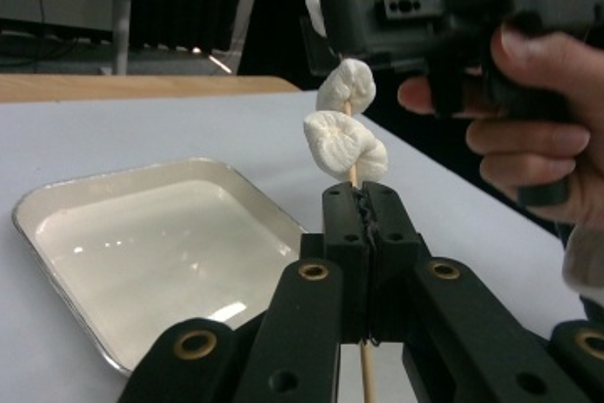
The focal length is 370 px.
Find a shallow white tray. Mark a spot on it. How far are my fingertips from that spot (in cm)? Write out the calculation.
Where the fingertips would meet: pixel (353, 226), depth: about 11.4 cm
Shallow white tray: pixel (135, 242), depth: about 23.1 cm
Ahead = object depth - fingertip depth = 23.1 - 11.4 = 11.7 cm
Right of the fingertips: about -12.9 cm
Down from the fingertips: about 1.8 cm
Straight-line distance = sqrt(ahead^2 + right^2 + down^2) = sqrt(11.7^2 + (-12.9)^2 + 1.8^2) = 17.5 cm
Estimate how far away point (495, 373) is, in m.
0.048
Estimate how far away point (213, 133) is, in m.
0.378
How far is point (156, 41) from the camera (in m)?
2.075
